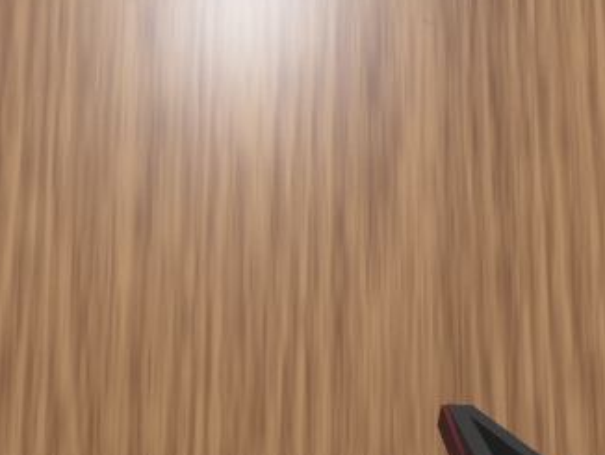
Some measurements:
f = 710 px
Q1. Determine whether the point at (x=106, y=353) is positioned farther from the camera than the point at (x=509, y=119). Return a boolean.
A1. false

Q2. what depth is the point at (x=450, y=194) at
In m, please.
A2. 0.197 m

Q3. 0.13 m — is the point at (x=507, y=214) closer than that to the camera? Return a boolean.
A3. false

Q4. Say the depth of the point at (x=262, y=34). In m, please.
A4. 0.191 m

Q5. Estimate the camera's range to the point at (x=232, y=422). In m, please.
A5. 0.177 m

Q6. Where along the depth axis is the point at (x=587, y=431), counting from the camera? In m, please.
A6. 0.197 m

